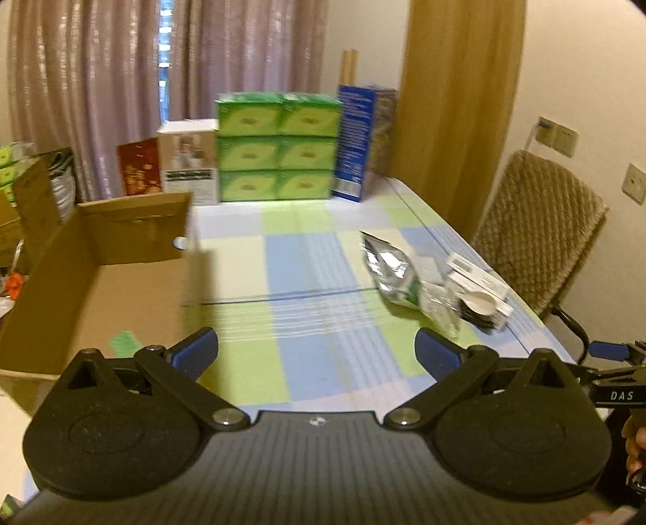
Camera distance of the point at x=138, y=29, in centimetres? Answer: about 91.8 centimetres
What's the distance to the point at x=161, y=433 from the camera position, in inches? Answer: about 1.9 inches
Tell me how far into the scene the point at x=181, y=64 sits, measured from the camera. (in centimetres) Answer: about 109.3 centimetres
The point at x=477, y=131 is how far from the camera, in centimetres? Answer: about 86.6 centimetres
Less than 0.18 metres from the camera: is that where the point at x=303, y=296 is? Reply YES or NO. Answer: NO
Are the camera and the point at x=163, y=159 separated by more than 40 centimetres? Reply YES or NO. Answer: YES
